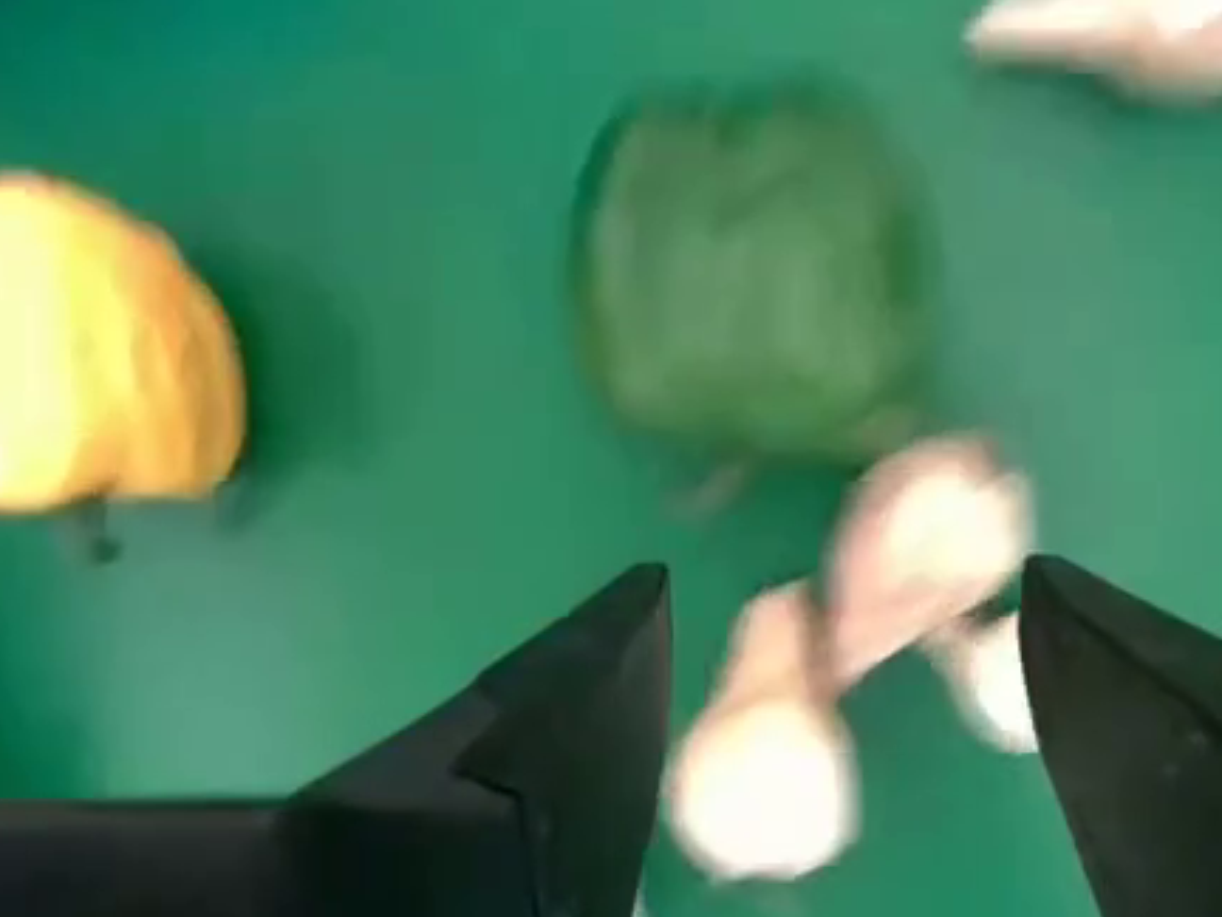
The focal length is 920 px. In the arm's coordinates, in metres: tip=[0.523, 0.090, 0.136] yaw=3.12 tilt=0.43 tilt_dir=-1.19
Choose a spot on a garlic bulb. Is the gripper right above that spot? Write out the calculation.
Garlic bulb: pixel (1175, 18)
Where the gripper would land: (871, 542)
Offset right in the image ~ 0.065 m
Offset up in the image ~ 0.113 m
Image right, in the arm's axes = (cos(yaw), sin(yaw)) = (cos(3.12), sin(3.12)) = (-1.000, 0.022)
Image up, in the arm's axes = (-sin(yaw), cos(yaw)) = (-0.022, -1.000)
Move = offset right * image right + offset up * image up = 0.065 * (-1.000, 0.022) + 0.113 * (-0.022, -1.000) = (-0.067, -0.112) m
Goal = tip + move = (0.523, 0.090) + (-0.067, -0.112) = (0.456, -0.022) m
Length of the move = sqrt((-0.067)**2 + (-0.112)**2) = 0.131 m
Lined up (within 0.02 m)? 0.131 >= 0.02, so no
